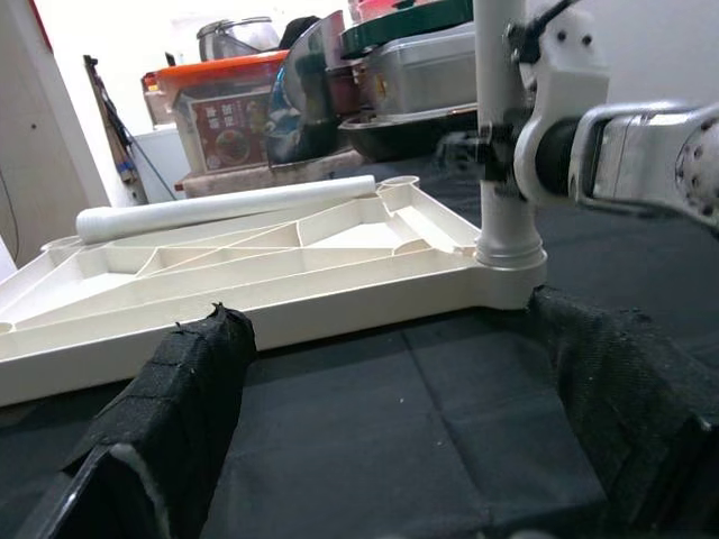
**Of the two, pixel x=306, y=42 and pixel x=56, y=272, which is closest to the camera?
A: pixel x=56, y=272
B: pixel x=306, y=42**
A

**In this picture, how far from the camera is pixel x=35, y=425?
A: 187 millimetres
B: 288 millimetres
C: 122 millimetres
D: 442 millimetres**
B

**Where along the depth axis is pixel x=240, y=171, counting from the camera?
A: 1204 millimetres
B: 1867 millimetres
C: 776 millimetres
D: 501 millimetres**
A

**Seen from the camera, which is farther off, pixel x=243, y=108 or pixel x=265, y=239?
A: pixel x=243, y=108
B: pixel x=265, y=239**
A

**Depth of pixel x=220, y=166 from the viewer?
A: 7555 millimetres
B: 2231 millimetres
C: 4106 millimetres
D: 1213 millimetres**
D

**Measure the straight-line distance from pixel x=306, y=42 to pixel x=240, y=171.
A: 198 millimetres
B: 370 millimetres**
B

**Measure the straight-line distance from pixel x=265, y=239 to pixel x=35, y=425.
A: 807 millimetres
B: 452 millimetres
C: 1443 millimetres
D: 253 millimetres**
D

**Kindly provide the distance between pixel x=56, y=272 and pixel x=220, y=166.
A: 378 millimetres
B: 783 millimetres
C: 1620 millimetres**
B

